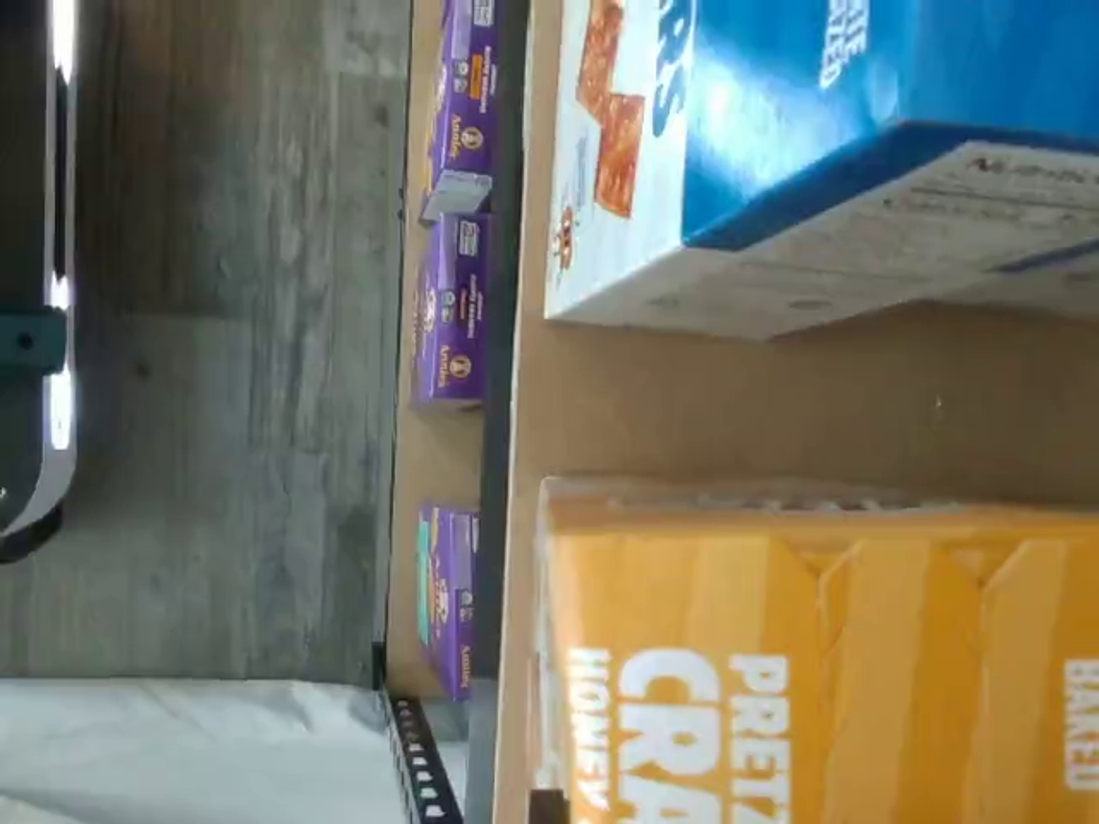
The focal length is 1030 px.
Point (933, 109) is 8.4 inches above the shelf.
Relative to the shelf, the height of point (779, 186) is 7.0 inches.
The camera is 12.6 inches above the shelf.
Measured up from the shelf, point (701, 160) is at 5.6 inches.
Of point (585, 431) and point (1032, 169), point (585, 431) is lower.
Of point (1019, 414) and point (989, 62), point (1019, 414) is lower.
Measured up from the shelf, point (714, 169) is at 5.9 inches.
